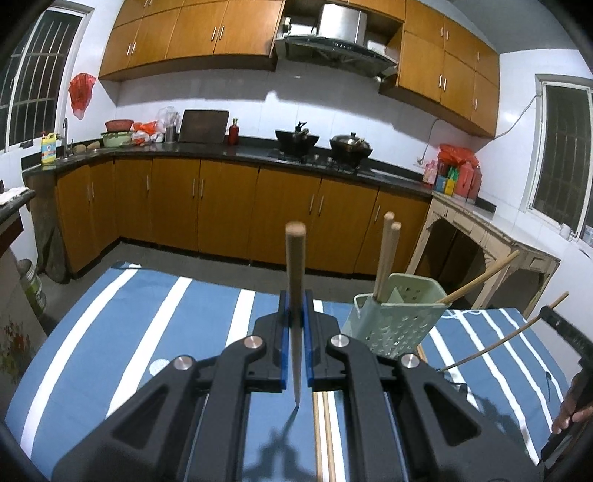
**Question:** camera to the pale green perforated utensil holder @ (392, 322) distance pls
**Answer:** around 0.26 metres

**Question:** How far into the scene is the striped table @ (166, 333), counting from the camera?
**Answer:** around 0.29 metres

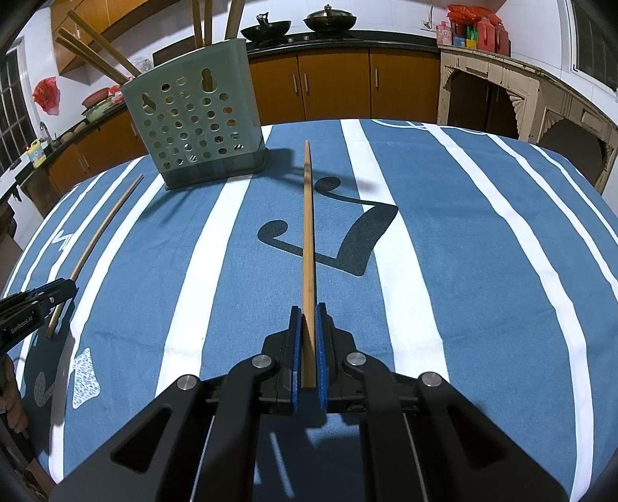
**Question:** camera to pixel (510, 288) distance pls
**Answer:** around 0.12 metres

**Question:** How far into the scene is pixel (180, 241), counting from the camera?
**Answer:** around 0.19 metres

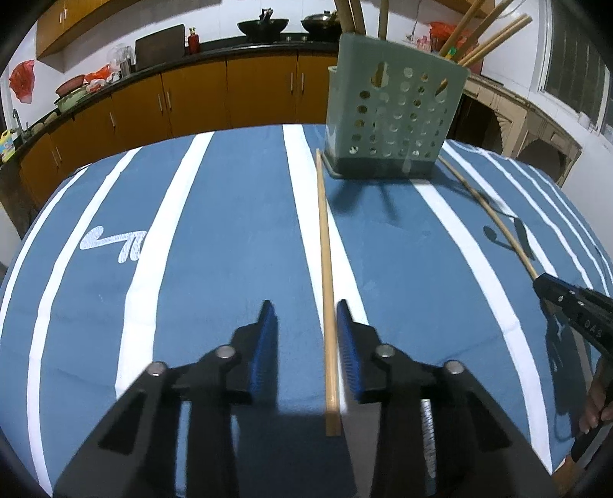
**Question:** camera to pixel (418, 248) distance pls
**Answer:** around 0.17 metres

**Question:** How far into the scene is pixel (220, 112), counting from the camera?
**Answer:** around 1.11 metres

